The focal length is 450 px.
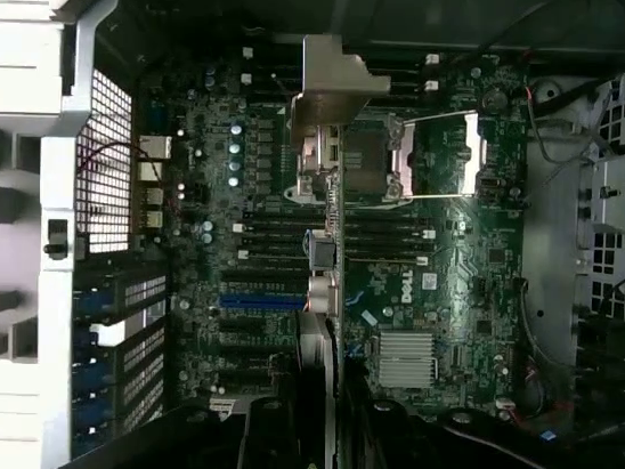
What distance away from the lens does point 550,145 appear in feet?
1.265

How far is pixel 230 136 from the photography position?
1.186 ft

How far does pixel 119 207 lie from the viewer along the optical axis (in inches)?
11.93

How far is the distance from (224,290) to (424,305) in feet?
0.535

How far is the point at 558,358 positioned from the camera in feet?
1.261

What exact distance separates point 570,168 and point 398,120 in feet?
0.506

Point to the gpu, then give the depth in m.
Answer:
(318,304), 0.154 m

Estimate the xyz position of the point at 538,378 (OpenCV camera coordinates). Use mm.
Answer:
(184, 117, 367)

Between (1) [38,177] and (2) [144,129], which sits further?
(1) [38,177]

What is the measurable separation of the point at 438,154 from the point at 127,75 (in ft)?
0.789

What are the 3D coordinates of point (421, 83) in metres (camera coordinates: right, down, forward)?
(0.086, -0.119, 0.360)

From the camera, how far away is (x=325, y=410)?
0.133 metres

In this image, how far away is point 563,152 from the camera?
38.5 centimetres

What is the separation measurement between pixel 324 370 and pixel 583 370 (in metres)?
0.264

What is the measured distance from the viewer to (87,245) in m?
0.234

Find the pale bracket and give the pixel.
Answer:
(332, 87)

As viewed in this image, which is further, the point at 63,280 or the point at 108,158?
the point at 108,158

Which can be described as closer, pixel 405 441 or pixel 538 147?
pixel 405 441

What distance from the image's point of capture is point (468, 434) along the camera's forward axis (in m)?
0.097
